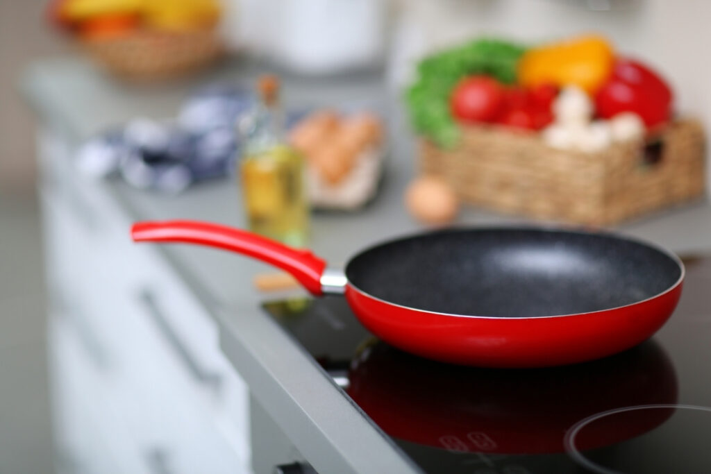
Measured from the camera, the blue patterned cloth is six feet away.
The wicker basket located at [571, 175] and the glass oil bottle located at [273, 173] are one foot apart.
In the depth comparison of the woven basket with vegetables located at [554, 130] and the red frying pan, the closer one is the red frying pan.
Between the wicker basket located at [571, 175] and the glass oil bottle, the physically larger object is the wicker basket.
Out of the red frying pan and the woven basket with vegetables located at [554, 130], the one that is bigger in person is the red frying pan.
